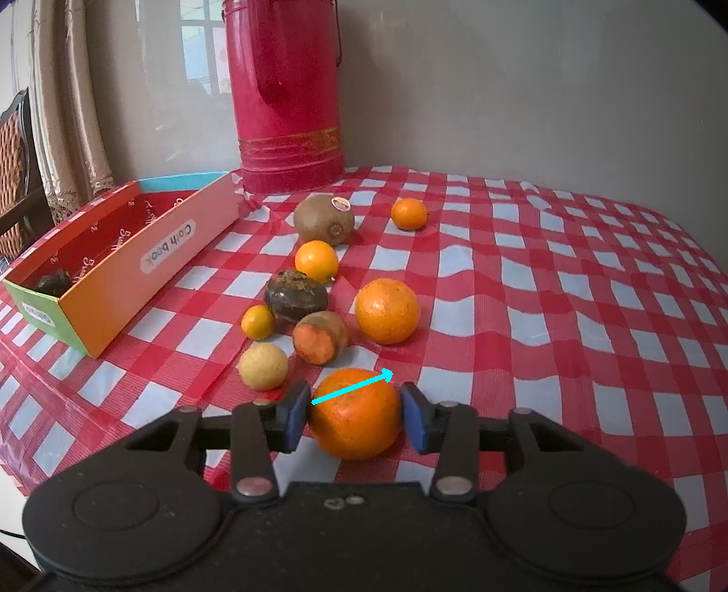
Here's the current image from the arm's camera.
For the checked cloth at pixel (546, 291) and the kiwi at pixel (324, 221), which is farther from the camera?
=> kiwi
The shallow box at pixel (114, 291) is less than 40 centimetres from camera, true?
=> yes
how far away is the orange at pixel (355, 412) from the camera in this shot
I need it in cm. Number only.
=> 13.6
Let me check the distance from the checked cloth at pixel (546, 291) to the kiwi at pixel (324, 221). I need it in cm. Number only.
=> 19.7
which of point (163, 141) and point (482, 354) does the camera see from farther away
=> point (163, 141)
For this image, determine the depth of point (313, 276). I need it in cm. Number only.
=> 25.2
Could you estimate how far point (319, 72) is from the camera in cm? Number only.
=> 35.5
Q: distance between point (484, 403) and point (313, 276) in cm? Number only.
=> 15.1
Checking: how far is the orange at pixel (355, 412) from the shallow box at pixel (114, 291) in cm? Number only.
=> 21.4
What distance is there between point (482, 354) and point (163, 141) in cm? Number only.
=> 75.4
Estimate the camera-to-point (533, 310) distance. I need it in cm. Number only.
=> 22.8
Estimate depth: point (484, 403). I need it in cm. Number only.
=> 17.1
